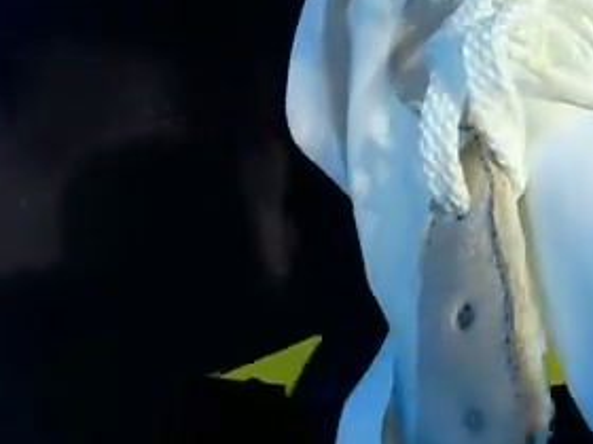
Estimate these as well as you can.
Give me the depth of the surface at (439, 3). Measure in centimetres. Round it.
Roughly 9 cm from the viewpoint.
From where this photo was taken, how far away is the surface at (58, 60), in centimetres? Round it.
Estimated at 15 cm.
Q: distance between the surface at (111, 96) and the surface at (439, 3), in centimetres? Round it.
Straight line: 12 cm.
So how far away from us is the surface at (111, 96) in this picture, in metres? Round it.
0.15 m, roughly.
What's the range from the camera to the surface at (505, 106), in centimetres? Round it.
I'd estimate 7 cm.
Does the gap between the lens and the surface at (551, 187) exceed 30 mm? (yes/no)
Yes.
